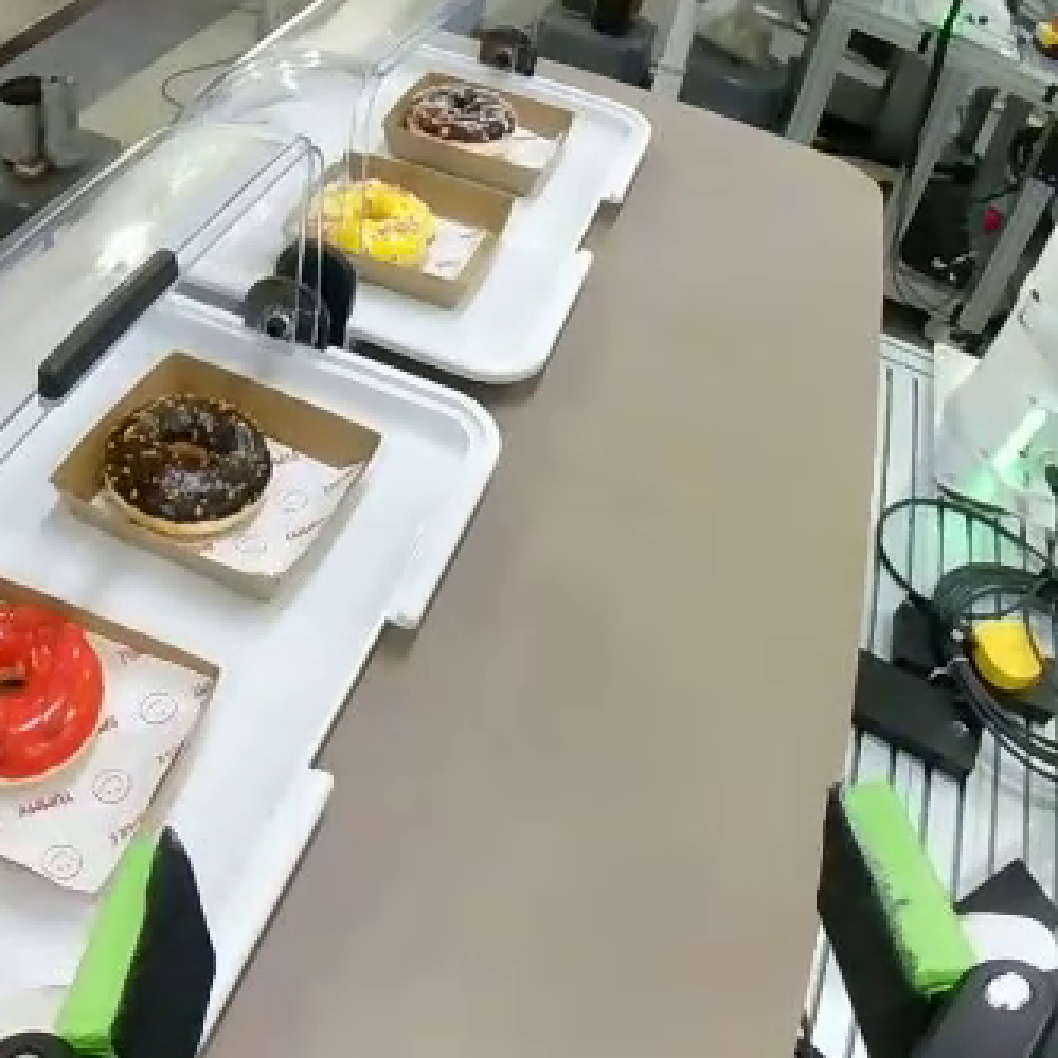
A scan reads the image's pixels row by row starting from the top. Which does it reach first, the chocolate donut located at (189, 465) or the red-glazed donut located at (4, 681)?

the chocolate donut

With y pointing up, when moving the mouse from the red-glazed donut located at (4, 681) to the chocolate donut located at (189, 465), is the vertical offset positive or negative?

positive

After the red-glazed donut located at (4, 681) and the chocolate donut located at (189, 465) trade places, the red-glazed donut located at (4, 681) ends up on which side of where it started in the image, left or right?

right

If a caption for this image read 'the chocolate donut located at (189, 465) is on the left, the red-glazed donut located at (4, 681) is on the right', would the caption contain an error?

yes

